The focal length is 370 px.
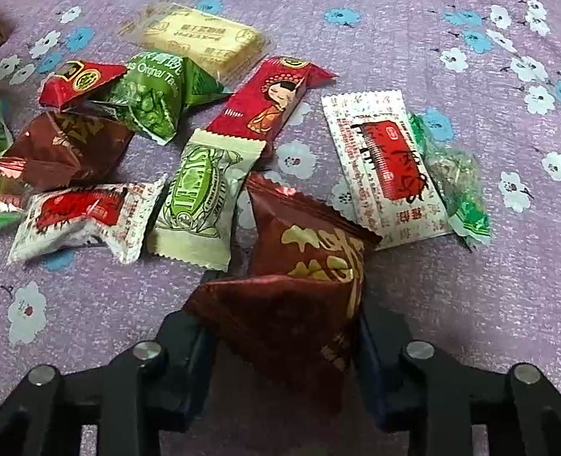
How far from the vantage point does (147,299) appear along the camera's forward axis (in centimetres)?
12.7

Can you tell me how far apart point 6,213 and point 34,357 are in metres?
0.06

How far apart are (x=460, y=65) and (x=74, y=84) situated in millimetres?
203

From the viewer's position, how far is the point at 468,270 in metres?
0.13

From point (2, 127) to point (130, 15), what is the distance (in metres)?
0.11

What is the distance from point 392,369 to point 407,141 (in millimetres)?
98

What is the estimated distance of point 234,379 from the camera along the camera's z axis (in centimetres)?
11.6

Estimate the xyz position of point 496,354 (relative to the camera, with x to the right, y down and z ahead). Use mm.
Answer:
(80, 50, 114)

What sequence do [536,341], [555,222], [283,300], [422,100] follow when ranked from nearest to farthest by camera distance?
[283,300] → [536,341] → [555,222] → [422,100]

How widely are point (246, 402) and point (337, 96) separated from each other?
133mm

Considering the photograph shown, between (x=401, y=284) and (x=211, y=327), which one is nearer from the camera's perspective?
(x=211, y=327)

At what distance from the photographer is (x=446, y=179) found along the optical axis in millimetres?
133

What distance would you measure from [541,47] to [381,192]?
0.18 m

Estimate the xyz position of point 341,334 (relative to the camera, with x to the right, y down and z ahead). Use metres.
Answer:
(0.016, 0.029, 0.096)

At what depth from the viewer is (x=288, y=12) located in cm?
19.7

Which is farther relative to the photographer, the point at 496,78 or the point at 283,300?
the point at 496,78

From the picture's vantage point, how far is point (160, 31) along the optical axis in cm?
17.8

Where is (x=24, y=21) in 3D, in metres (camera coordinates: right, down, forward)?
(-0.208, -0.157, 0.205)

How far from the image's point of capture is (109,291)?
12.8 cm

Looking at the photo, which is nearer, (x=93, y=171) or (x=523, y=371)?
(x=523, y=371)

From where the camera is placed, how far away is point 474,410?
0.07 meters

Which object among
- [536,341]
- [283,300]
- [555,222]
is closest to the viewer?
[283,300]

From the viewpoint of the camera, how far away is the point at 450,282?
128mm
